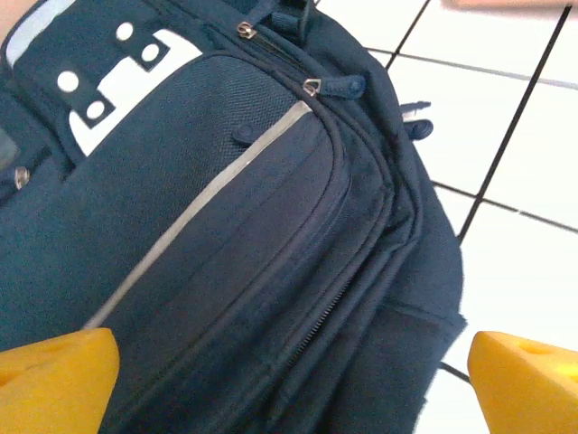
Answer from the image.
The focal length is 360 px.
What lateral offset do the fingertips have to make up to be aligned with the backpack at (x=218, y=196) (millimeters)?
Left by 38 millimetres.
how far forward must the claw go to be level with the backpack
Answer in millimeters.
~104 millimetres.
